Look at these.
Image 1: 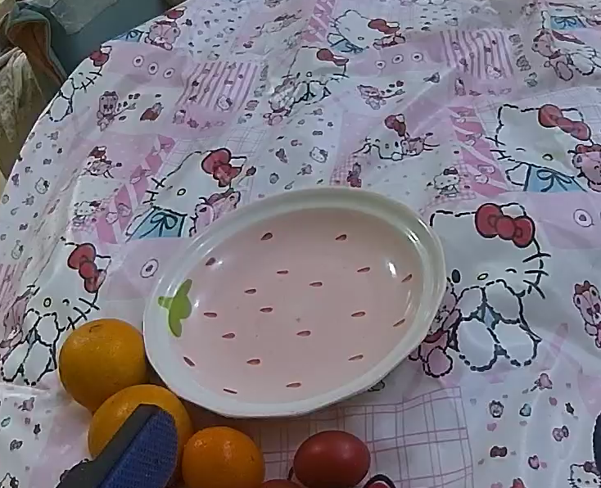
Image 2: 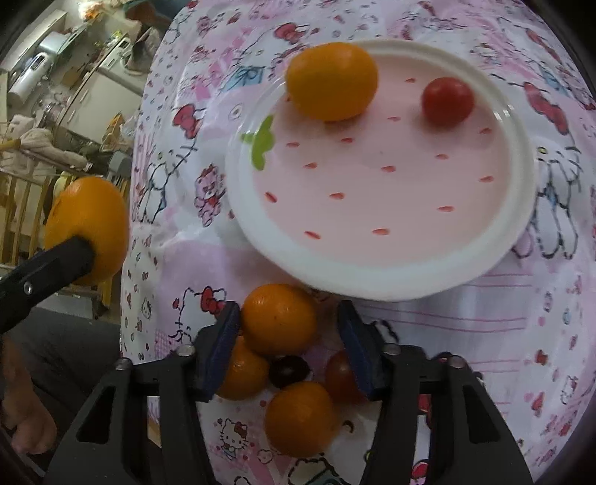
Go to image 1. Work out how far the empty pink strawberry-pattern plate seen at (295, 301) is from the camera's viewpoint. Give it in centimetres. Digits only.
34.4
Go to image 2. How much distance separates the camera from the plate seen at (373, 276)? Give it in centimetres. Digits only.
9.5
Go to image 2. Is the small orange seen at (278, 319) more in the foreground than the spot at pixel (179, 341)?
yes
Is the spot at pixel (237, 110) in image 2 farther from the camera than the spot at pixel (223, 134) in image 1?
no
